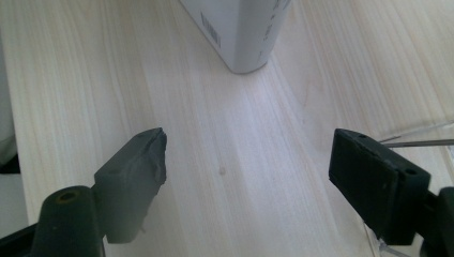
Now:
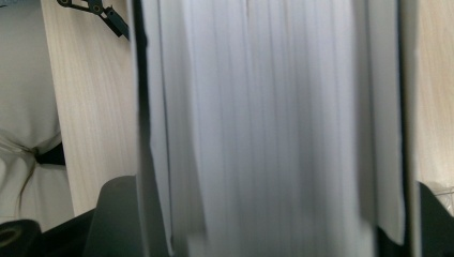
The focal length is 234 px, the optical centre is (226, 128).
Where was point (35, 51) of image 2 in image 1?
out of view
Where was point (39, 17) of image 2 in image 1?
out of view
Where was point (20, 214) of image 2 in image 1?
out of view
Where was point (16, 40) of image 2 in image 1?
out of view
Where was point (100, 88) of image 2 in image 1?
[60, 39]
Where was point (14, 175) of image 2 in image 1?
out of view
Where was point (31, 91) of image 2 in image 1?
out of view
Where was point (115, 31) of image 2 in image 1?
out of view
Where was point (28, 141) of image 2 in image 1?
out of view
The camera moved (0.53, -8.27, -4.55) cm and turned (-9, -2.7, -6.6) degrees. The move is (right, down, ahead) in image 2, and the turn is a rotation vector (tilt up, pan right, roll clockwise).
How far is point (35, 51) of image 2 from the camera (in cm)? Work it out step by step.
In image 1: out of view, so can't triangulate
Estimated depth ≈ 28.9 cm
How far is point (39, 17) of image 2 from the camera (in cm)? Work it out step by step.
In image 1: out of view, so can't triangulate
Estimated depth ≈ 29.0 cm
